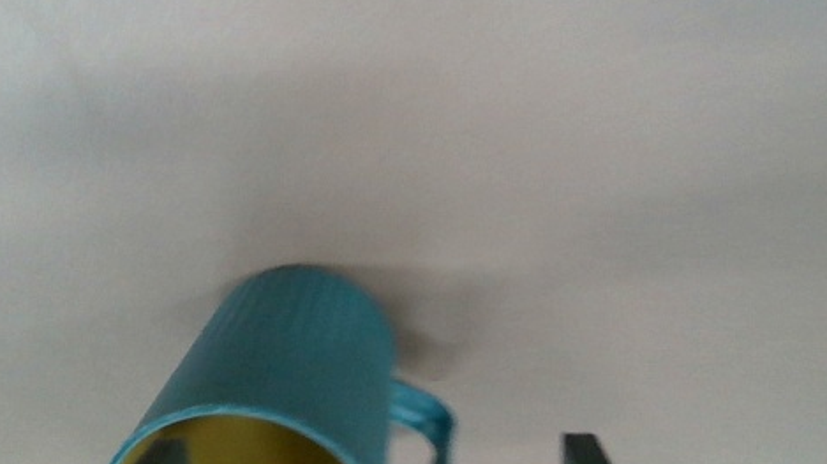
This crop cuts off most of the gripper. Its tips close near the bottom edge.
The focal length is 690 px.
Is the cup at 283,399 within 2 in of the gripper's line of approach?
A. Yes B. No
A.
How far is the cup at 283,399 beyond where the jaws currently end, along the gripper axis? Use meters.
0.021 m
